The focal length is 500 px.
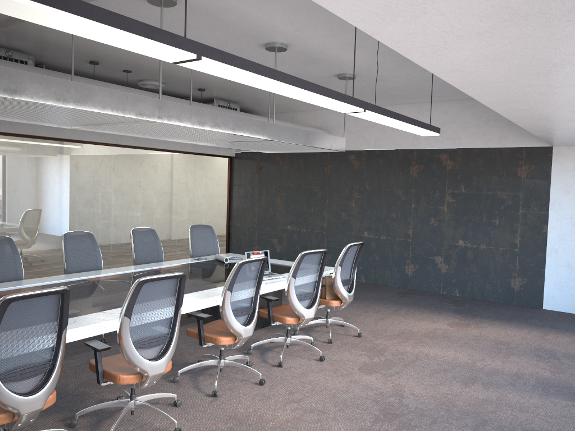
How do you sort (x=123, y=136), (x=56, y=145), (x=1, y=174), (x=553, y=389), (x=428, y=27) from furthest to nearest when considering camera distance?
(x=123, y=136) > (x=56, y=145) > (x=1, y=174) > (x=553, y=389) > (x=428, y=27)

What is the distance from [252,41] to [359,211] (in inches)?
193

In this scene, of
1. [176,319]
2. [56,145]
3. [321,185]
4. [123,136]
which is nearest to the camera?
[176,319]

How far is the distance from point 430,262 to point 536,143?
2.60 m

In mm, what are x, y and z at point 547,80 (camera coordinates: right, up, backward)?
(1736, 903, -3329)

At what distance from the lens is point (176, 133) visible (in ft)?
17.7

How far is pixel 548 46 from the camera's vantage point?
8.43 ft

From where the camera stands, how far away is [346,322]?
6.03m

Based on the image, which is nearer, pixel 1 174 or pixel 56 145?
pixel 1 174

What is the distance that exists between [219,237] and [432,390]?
7.55 m

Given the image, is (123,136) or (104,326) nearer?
(104,326)

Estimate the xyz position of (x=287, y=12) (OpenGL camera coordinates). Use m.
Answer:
(0.00, 1.84, -4.51)

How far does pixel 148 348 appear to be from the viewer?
3422 mm

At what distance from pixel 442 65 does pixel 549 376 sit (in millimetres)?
3516

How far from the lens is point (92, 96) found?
3.75 m

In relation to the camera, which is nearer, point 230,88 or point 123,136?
point 230,88

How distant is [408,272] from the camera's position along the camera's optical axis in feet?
29.8

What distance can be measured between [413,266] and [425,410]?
5172 mm

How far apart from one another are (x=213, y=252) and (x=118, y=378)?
13.6 ft

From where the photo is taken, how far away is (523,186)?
7.94 meters

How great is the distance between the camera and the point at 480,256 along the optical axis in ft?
27.4

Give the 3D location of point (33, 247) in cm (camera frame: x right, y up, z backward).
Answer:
(-401, -50, -788)

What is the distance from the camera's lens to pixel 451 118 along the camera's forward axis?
8564mm
